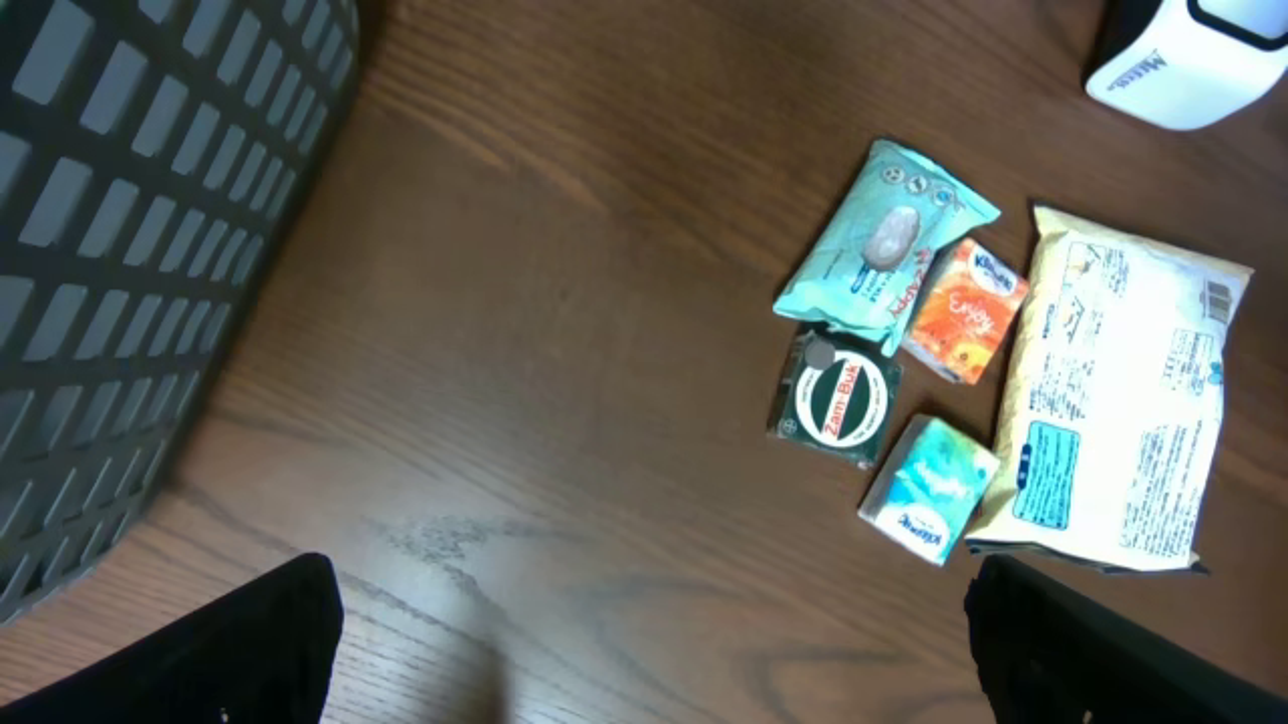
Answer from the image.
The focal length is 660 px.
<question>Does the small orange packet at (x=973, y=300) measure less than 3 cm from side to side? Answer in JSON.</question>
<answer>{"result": false}</answer>
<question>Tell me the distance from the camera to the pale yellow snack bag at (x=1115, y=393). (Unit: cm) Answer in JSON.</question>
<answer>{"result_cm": 38.2}</answer>
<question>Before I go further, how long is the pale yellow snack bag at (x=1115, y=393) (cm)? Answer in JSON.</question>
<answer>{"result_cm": 19.4}</answer>
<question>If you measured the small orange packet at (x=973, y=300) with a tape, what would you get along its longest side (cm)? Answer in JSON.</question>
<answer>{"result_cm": 7.5}</answer>
